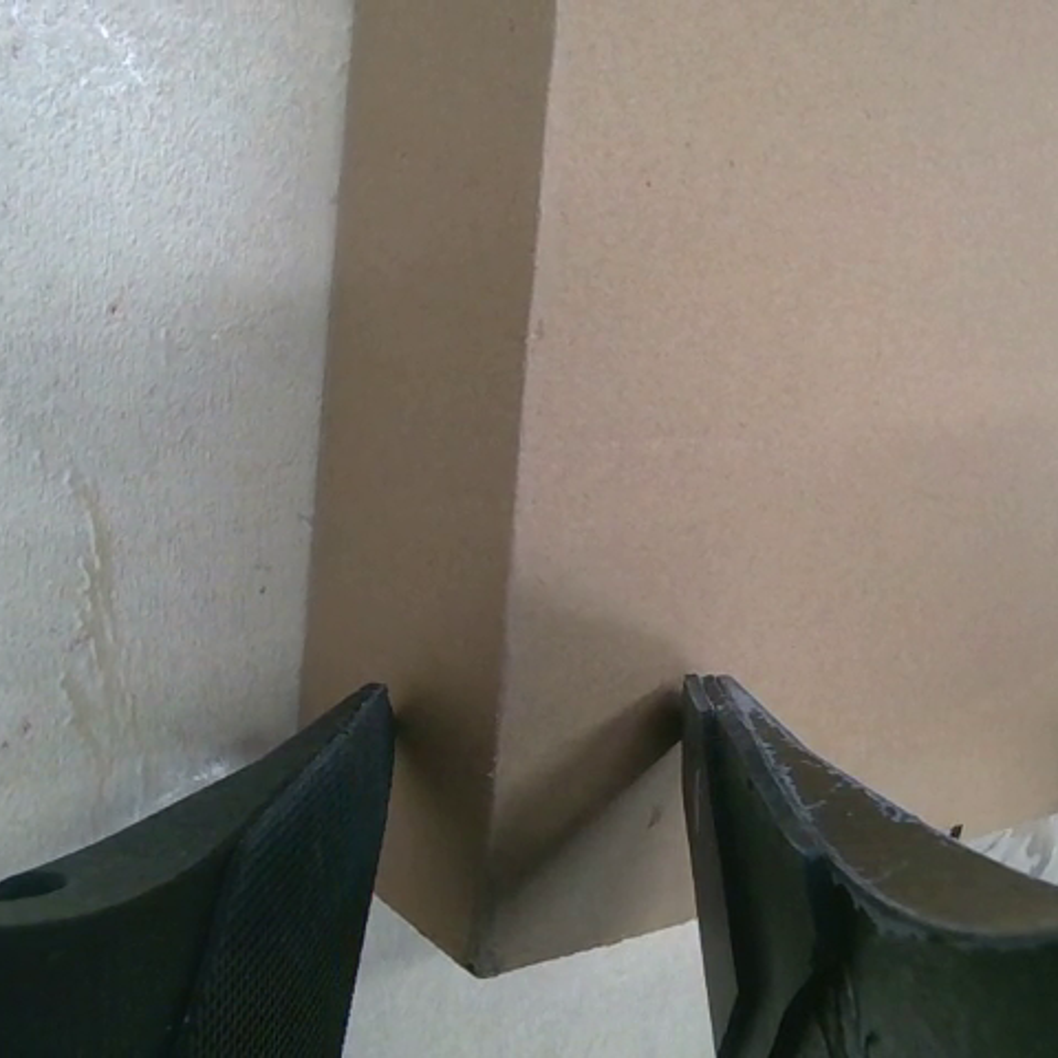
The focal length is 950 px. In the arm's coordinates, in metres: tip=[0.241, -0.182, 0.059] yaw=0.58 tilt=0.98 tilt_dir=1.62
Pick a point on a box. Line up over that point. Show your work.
Box: at (821, 397)
Where the gripper would land: (550, 692)
Gap right in the image ~ 0.045 m
Gap up in the image ~ 0.048 m
Image right, in the arm's axes = (cos(yaw), sin(yaw)) = (cos(0.58), sin(0.58)) = (0.836, 0.548)
Image up, in the arm's axes = (-sin(yaw), cos(yaw)) = (-0.548, 0.836)
Move = gap right * image right + gap up * image up = 0.045 * (0.836, 0.548) + 0.048 * (-0.548, 0.836) = (0.011, 0.065) m
Goal = tip + move = (0.241, -0.182) + (0.011, 0.065) = (0.252, -0.117) m
Length of the move = sqrt(0.011**2 + 0.065**2) = 0.066 m
Lined up before the move (within 0.02 m)? 0.066 >= 0.02, so no
